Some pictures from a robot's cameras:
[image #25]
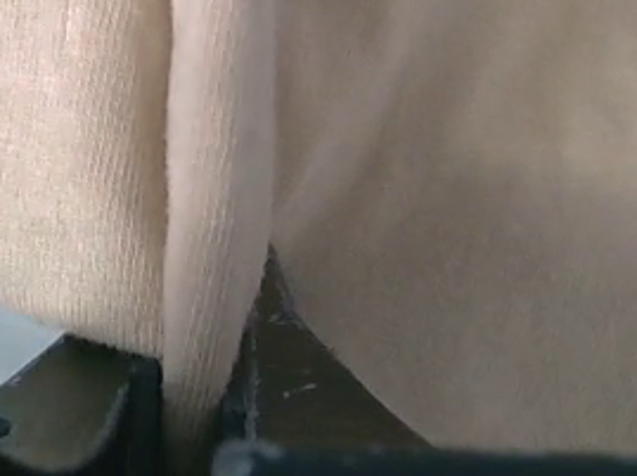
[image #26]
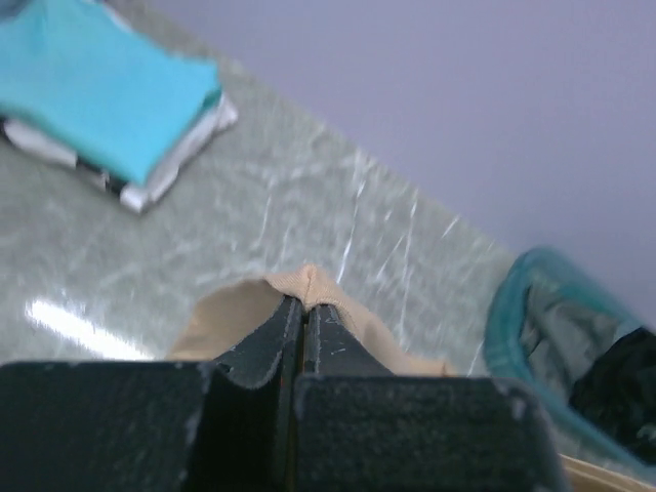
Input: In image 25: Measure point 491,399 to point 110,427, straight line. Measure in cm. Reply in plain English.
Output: I get 9.8 cm.
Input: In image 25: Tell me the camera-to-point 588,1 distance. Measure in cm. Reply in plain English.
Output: 14.8 cm from the camera.
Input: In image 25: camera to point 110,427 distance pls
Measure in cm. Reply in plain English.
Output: Around 7.6 cm.
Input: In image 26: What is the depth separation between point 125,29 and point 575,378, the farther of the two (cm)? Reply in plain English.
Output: Approximately 12.3 cm.
